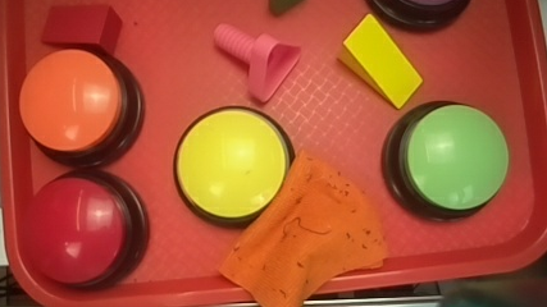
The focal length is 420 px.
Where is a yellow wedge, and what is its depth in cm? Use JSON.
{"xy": [381, 62], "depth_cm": 29.9}
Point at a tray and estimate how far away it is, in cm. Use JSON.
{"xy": [14, 119], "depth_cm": 30.1}
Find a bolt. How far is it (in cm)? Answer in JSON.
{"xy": [259, 59], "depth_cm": 27.2}
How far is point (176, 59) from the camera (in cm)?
31.0
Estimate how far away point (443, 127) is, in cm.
28.0
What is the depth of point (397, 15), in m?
0.305
